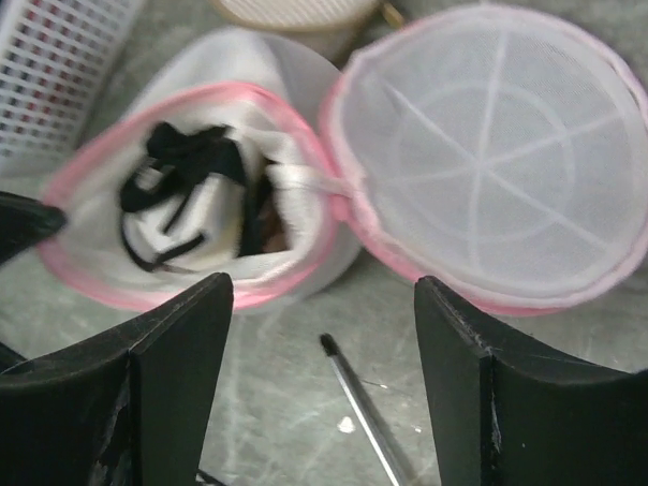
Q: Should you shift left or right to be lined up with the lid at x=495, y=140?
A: right
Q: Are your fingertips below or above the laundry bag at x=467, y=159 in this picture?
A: below
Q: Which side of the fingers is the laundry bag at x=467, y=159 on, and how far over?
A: right 2.8 inches
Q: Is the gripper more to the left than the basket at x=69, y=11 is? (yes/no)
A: no
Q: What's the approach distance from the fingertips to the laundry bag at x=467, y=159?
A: 3.9 inches
